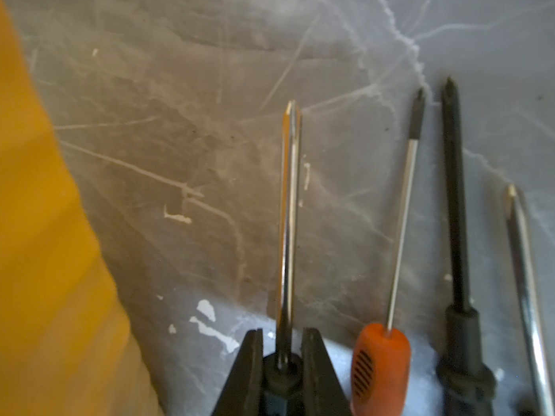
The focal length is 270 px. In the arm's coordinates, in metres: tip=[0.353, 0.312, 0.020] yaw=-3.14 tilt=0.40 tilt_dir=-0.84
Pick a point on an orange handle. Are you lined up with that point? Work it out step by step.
Orange handle: at (380, 366)
Going straight down, the gripper lands at: (281, 324)
Offset right in the picture: about 0.035 m
Offset up in the picture: about 0.001 m
Picture right, in the arm's axes = (cos(yaw), sin(yaw)) = (cos(-3.14), sin(-3.14)) = (-1.000, -0.002)
Picture up, in the arm's axes = (-sin(yaw), cos(yaw)) = (0.002, -1.000)
Move = offset right * picture right + offset up * picture up = 0.035 * (-1.000, -0.002) + 0.001 * (0.002, -1.000) = (-0.035, -0.001) m
New position = tip + move = (0.353, 0.312) + (-0.035, -0.001) = (0.318, 0.311) m
Length of the move = sqrt((-0.035)^2 + (-0.001)^2) = 0.035 m
Lined up (within 0.02 m)? 0.035 >= 0.02, so no
